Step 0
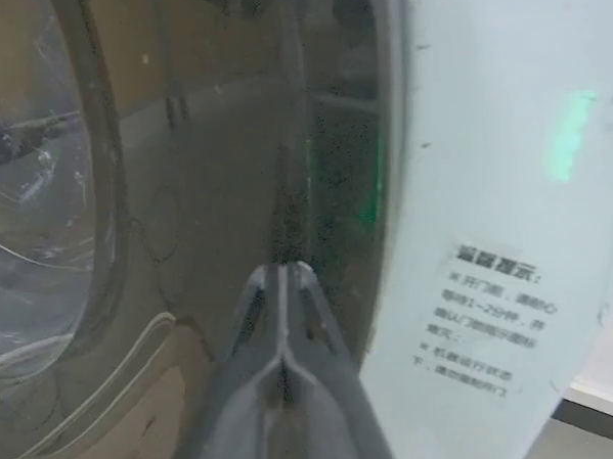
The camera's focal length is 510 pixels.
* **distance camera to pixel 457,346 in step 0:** 14.6 cm
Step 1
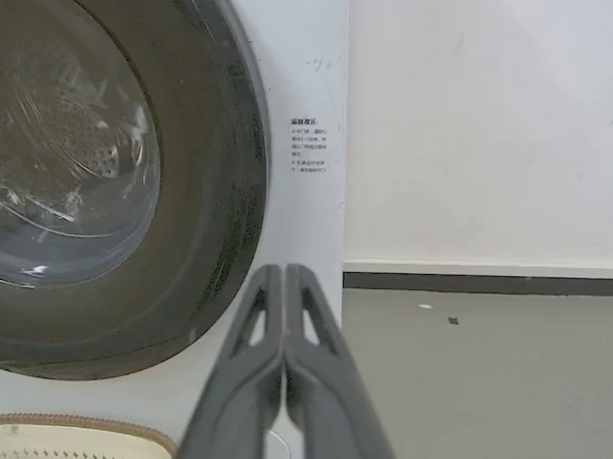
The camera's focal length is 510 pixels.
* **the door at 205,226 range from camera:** 42.8 cm
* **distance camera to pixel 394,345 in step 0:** 15.3 cm
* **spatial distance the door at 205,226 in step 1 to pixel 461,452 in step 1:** 51.7 cm
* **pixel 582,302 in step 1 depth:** 103.1 cm
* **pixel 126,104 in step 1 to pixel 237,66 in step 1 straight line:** 15.3 cm
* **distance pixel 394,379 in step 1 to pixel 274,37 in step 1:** 62.4 cm
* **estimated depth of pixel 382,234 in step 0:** 13.4 cm
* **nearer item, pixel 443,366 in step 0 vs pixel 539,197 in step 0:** pixel 539,197 in step 0
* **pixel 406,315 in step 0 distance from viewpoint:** 14.7 cm
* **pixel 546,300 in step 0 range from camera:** 13.3 cm
